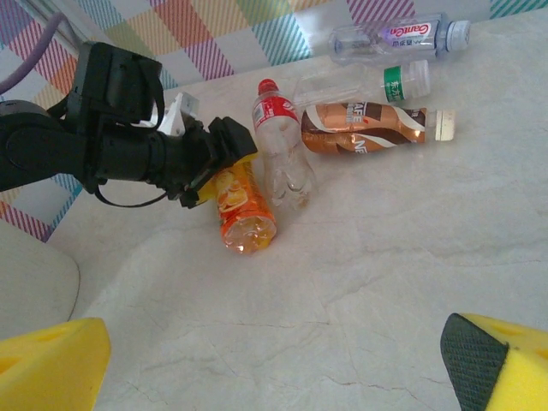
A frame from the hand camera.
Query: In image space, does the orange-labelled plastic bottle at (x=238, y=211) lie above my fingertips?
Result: Yes.
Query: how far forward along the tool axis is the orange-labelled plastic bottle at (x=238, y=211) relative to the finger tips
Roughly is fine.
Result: About 26cm.
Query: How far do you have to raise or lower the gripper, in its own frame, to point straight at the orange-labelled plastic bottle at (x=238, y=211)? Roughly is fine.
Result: 10cm down.
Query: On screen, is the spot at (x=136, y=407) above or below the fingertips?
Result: Below.
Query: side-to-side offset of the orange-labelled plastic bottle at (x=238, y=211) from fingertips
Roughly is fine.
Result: 4cm left.
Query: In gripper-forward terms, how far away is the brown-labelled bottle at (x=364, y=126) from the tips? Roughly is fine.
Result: About 30cm.
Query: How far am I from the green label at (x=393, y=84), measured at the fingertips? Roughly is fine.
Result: About 37cm.
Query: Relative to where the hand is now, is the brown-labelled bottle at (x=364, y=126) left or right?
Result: Right.
